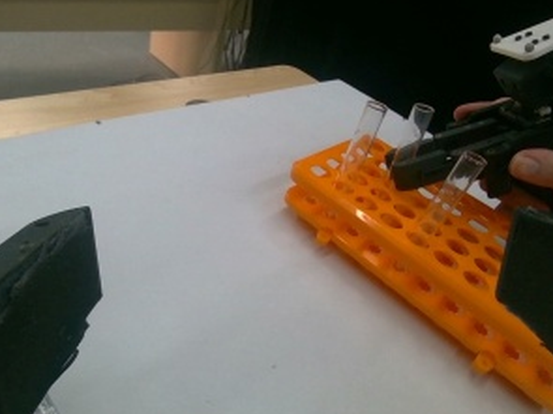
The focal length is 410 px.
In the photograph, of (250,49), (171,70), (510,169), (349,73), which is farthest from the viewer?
(171,70)

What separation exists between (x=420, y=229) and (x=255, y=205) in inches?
5.29

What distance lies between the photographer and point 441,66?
1.12 m

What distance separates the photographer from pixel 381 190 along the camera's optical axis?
333 mm

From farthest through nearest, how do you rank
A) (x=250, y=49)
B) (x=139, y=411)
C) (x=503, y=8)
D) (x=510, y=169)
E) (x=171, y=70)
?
(x=171, y=70)
(x=250, y=49)
(x=503, y=8)
(x=510, y=169)
(x=139, y=411)

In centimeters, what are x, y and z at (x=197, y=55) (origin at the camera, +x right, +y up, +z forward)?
(-37.7, 72.4, 193.2)

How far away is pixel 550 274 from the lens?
80 millimetres

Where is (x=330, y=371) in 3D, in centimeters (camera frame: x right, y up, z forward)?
(3.3, -10.1, 24.9)

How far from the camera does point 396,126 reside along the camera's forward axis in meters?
0.56

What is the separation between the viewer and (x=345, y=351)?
0.26 metres

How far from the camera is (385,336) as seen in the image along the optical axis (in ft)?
0.92

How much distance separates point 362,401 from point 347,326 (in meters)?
0.05

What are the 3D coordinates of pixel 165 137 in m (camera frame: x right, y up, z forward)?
(-0.109, 0.068, 0.398)

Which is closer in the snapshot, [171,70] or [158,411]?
[158,411]

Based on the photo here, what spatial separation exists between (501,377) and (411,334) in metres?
0.06

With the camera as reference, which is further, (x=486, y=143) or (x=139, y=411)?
(x=486, y=143)

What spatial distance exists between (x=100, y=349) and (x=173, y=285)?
0.06 metres

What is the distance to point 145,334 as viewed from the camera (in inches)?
9.17

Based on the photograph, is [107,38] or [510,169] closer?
[510,169]

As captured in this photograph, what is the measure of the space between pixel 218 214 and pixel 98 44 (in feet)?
7.43

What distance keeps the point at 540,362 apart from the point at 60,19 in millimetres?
1643

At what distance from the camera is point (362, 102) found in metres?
0.60

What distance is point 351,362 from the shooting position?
10.18 inches
